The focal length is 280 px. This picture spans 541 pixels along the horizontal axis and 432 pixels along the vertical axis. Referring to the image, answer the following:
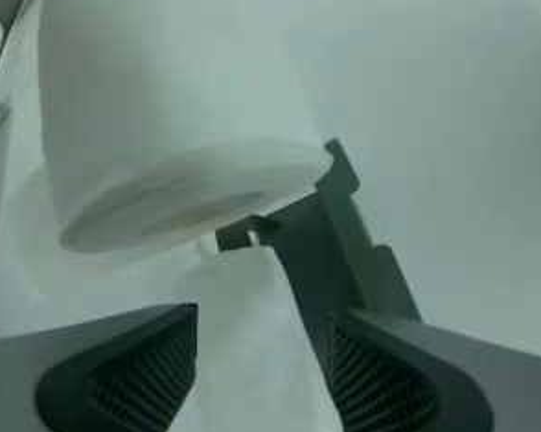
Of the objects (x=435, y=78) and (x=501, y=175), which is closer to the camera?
(x=501, y=175)

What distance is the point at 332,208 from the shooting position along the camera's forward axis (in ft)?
0.41

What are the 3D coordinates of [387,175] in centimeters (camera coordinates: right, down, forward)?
(8.8, -2.9, 19.9)

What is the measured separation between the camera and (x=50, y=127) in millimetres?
77

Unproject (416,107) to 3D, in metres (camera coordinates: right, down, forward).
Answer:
(0.116, -0.082, 0.192)

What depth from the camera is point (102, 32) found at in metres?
0.06

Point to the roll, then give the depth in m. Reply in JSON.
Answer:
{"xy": [159, 102], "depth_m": 0.064}

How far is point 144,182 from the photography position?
2.67 inches

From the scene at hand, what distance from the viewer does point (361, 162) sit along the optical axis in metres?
0.21

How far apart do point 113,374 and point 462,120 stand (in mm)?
241

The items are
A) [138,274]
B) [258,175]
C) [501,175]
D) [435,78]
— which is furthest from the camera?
[138,274]

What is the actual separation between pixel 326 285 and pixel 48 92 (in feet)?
0.68

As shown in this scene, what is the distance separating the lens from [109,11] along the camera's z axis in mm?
64

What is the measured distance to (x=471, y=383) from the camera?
0.113 feet

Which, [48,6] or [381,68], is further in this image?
[381,68]

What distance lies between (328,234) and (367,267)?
9.8 centimetres

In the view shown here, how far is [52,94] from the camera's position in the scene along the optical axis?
75 millimetres

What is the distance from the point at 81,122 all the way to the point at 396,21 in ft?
0.86
